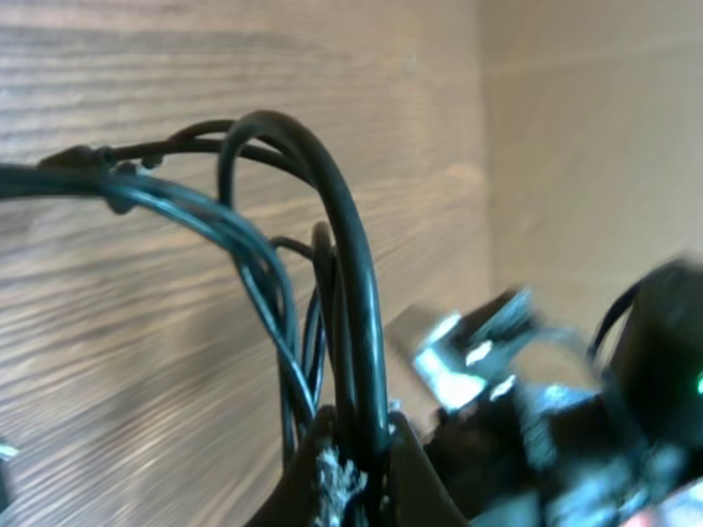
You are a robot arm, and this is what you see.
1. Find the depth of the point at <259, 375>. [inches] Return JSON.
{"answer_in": 12.8}
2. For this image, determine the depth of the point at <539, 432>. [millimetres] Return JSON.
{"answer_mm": 213}
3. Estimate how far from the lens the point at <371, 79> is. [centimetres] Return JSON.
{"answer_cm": 46.6}
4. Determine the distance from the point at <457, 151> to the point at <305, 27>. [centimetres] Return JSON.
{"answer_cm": 40.5}
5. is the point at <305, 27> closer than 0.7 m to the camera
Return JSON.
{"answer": true}
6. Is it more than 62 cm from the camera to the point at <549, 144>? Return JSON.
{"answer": true}
